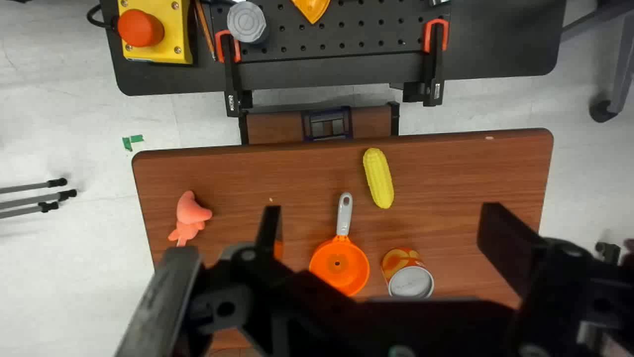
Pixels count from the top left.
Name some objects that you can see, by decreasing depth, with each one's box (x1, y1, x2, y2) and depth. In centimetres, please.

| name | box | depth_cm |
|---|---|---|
| orange strainer | [309, 192, 370, 296] | 56.2 |
| orange tin can | [381, 247, 434, 298] | 52.9 |
| yellow plastic part | [363, 148, 394, 209] | 48.2 |
| black clamp | [215, 30, 253, 118] | 46.9 |
| black clamp | [423, 18, 449, 107] | 46.1 |
| yellow plastic part | [117, 0, 193, 64] | 44.8 |
| grey round cap | [227, 1, 267, 44] | 42.8 |
| red emergency stop button | [117, 9, 164, 47] | 41.3 |

